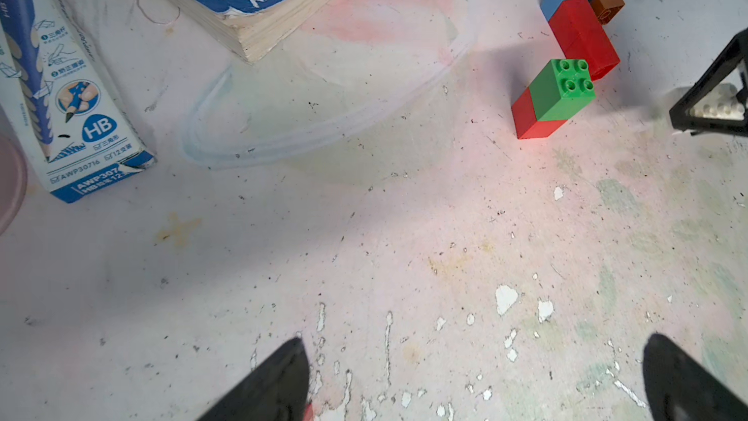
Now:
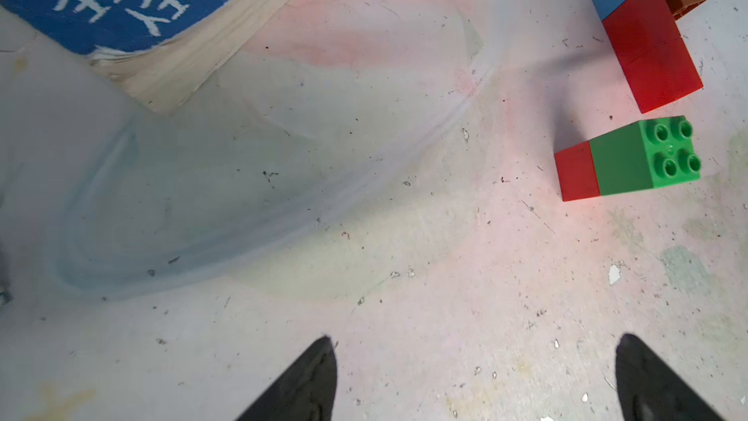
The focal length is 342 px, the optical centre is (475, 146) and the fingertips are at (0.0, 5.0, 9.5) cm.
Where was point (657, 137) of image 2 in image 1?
[563, 68]
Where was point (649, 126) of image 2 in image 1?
[557, 62]
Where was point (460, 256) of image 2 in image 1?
[441, 168]
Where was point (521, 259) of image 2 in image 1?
[485, 175]
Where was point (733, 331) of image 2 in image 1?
[659, 246]
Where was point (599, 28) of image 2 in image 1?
[546, 26]
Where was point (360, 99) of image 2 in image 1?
[373, 62]
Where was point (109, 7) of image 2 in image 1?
out of view
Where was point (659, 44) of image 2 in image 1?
[586, 33]
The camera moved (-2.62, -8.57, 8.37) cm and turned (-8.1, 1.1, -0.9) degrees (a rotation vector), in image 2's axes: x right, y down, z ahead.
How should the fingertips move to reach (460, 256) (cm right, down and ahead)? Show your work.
Same point in image 1: (441, 168)
Lens distortion: small
Without the rotation = (441, 168) rotated by (8.1, -1.1, 0.9) degrees = (434, 119)
Disparity in y = 119 − 256 = -137 px
Pixels from centre = 119 − 146 = -27 px
Depth = (focal length × move down − pixels from centre × move ahead) ÷ disparity = (342 × (-8.57) − (-27) × 8.37) ÷ (-137) = (-2930.94 − (-225.99)) ÷ (-137) = -2704.95 ÷ (-137) = 19.7 cm
Right of the camera ≈ -0.9 cm
Down from the camera ≈ 5.9 cm
From the fingertips = (right, down, depth) − fingertips = (-0.9, 5.9, 19.7) − (0.0, 5.0, 9.5) = (-0.9, 0.9, 10.2) cm
Between the fingers? no
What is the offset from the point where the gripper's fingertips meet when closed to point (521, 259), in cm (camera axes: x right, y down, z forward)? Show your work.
Same point in image 1: (485, 175)
Lens distortion: small
Without the rotation = (485, 175) rotated by (8.1, -1.1, 0.9) degrees = (478, 127)
Disparity in y = 127 − 259 = -132 px
Pixels from centre = 127 − 146 = -19 px
Depth = (focal length × move down − pixels from centre × move ahead) ÷ disparity = (342 × (-8.57) − (-19) × 8.37) ÷ (-132) = (-2930.94 − (-159.03)) ÷ (-132) = -2771.91 ÷ (-132) = 21.0 cm
Right of the camera ≈ 2.8 cm
Down from the camera ≈ 6.5 cm
From the fingertips = (right, down, depth) − fingertips = (2.8, 6.5, 21.0) − (0.0, 5.0, 9.5) = (2.8, 1.5, 11.5) cm
Between the fingers? no
